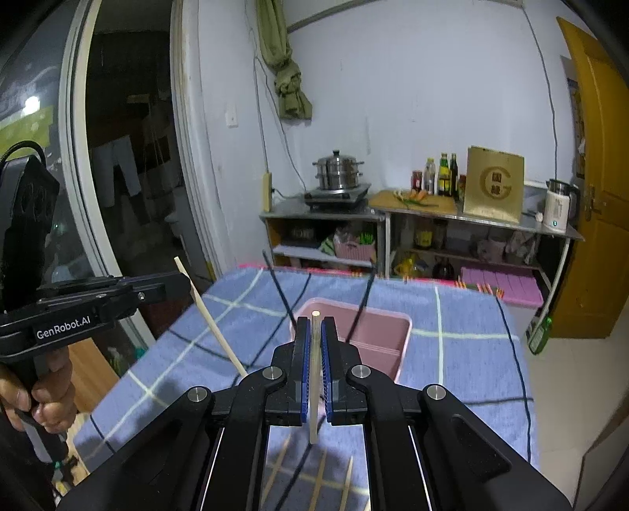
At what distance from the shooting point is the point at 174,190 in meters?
1.720

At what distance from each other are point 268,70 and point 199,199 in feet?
3.238

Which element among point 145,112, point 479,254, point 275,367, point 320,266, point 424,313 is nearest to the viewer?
point 275,367

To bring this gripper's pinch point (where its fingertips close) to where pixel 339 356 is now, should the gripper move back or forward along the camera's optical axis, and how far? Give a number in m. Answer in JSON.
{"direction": "back", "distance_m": 0.041}

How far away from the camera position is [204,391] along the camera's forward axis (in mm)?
66

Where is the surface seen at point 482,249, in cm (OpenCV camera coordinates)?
(102.5, -8.8, 119.9)

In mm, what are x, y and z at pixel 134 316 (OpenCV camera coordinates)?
(-824, 241, 873)

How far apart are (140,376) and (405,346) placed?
1.671ft

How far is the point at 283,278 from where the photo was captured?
2.146 ft

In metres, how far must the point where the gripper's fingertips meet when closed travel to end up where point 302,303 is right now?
0.440

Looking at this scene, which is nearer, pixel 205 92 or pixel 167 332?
pixel 167 332

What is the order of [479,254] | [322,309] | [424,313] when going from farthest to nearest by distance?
[479,254] → [424,313] → [322,309]

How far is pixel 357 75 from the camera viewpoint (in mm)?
1196

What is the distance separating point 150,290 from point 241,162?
127.6 cm

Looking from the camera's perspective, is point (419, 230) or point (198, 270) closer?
point (419, 230)

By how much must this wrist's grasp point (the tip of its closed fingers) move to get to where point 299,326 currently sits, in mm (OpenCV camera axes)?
(-7, -7, -20)

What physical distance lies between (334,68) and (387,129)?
577 millimetres

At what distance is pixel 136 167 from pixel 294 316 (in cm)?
260.0

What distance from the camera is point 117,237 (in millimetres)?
2416

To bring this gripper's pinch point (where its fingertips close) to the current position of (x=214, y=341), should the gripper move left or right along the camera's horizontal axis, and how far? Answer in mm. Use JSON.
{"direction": "left", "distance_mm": 211}

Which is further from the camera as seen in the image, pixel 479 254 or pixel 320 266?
pixel 320 266

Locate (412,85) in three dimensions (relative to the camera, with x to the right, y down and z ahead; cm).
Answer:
(60.5, -109.3, 108.5)

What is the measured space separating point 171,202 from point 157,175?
1.460 feet

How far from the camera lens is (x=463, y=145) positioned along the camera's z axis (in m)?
1.117

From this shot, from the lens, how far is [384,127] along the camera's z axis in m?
1.306

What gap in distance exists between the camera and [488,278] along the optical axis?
112.0 centimetres

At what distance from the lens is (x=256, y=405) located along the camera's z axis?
0.062 m
